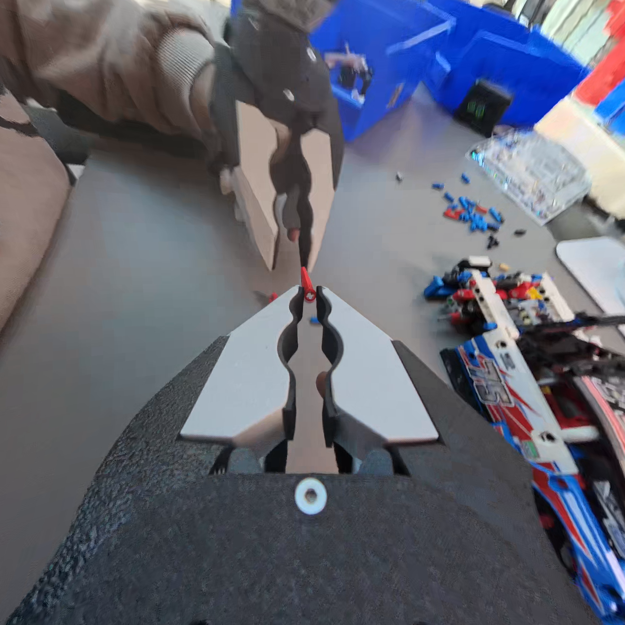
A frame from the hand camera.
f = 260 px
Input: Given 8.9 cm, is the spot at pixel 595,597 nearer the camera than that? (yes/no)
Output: no
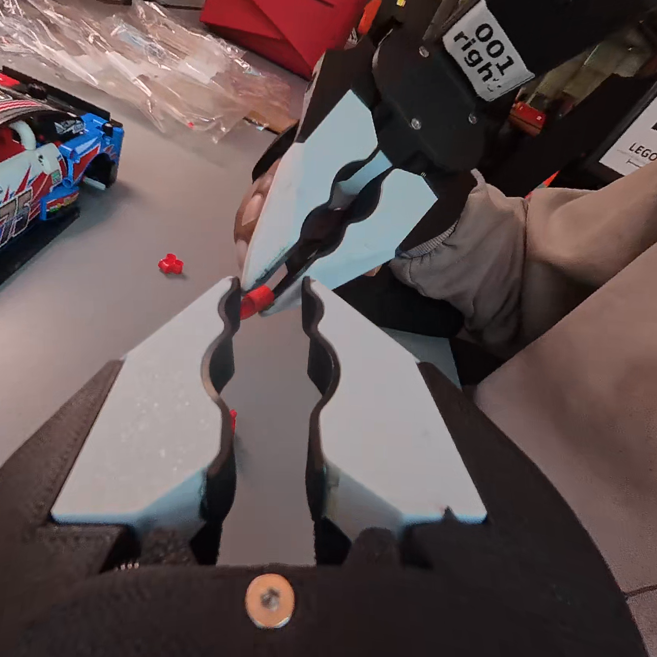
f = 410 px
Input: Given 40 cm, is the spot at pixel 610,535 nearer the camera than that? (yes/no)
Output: yes
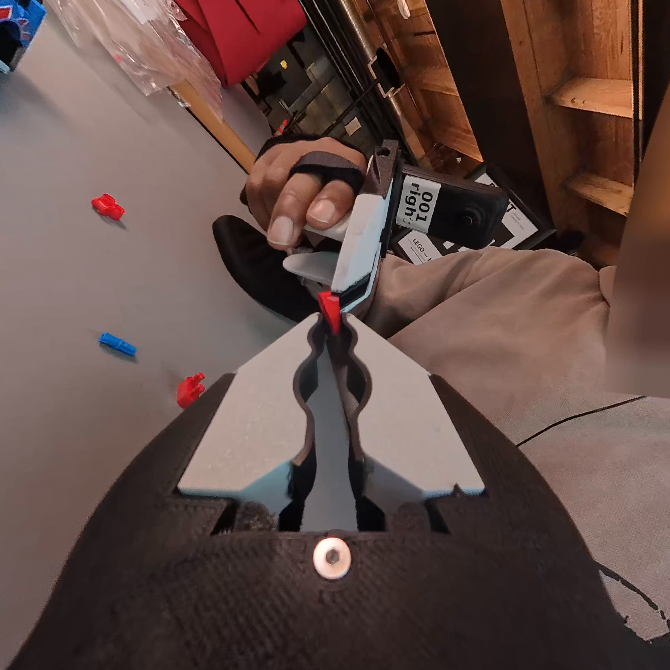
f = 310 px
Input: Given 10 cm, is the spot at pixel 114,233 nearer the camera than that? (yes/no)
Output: no
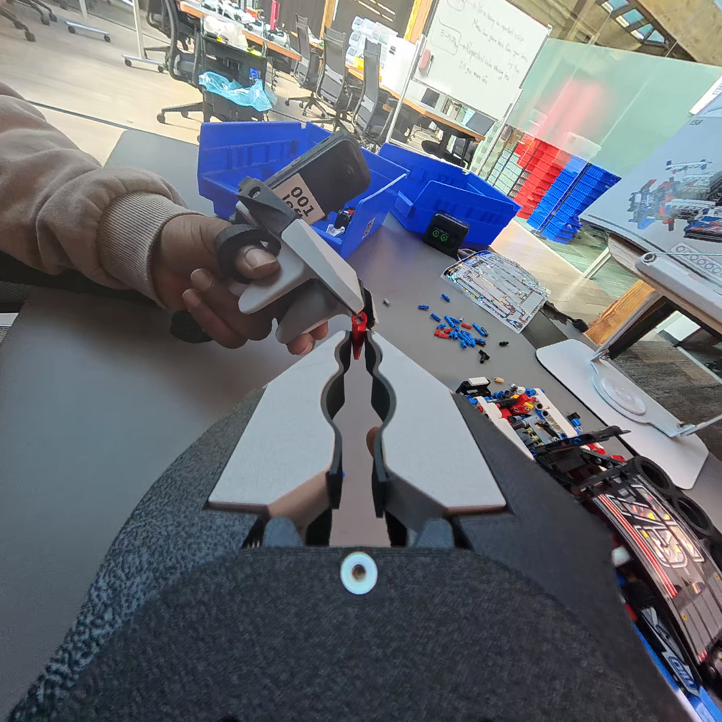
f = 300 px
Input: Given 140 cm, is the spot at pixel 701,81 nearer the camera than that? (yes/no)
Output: no
